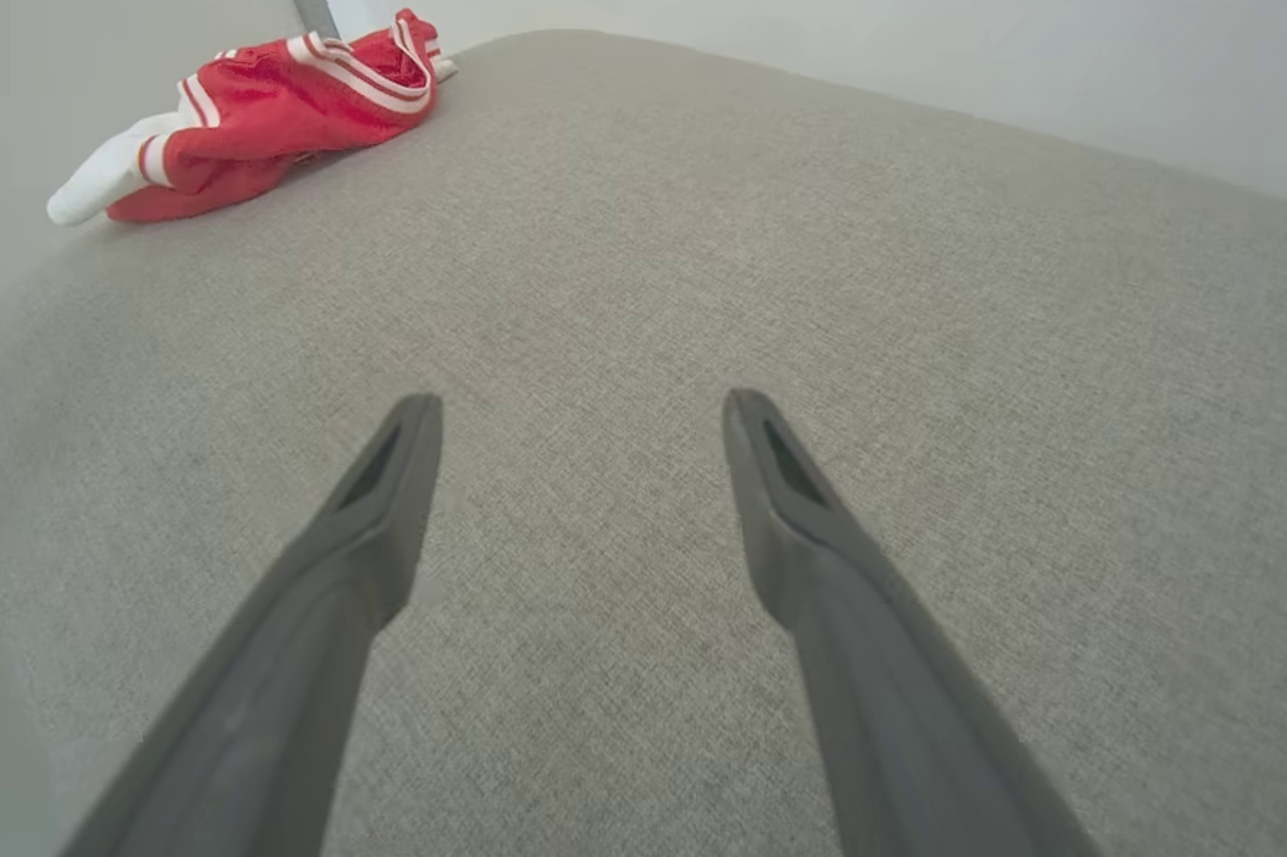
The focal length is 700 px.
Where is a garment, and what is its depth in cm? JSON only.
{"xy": [306, 95], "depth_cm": 39.3}
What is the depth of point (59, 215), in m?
0.392
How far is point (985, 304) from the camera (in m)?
0.244
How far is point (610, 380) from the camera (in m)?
0.243
